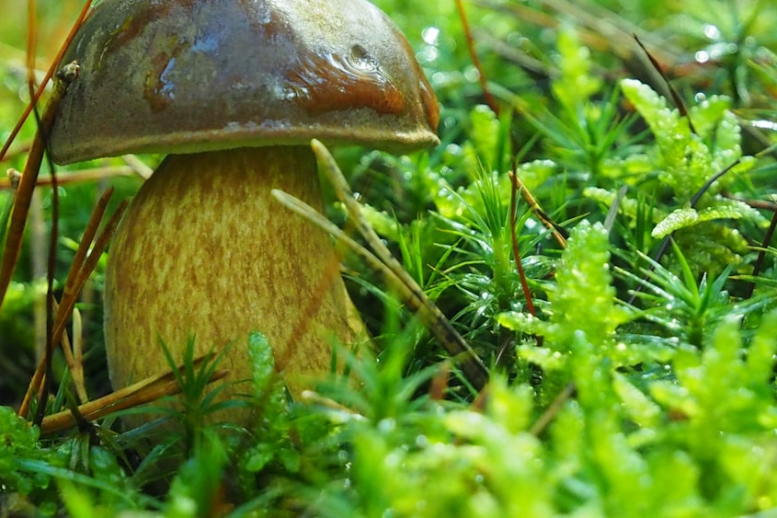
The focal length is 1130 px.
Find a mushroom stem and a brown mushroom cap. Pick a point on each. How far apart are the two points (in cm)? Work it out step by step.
Mushroom stem: at (224, 268), depth ≈ 18.1 cm
Brown mushroom cap: at (238, 63), depth ≈ 16.2 cm
Difference in the image plane ≈ 3.1 cm
Depth difference = 18.1 − 16.2 = 1.9 cm
Total distance = √(difference in the image plane² + depth difference²) = √(3.1² + 1.9²) = 3.6 cm
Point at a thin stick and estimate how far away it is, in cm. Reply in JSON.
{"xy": [100, 406], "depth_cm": 17.3}
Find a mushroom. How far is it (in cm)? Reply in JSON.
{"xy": [230, 150], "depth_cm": 18.4}
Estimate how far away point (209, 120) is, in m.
0.160
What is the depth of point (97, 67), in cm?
16.9
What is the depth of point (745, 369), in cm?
13.7
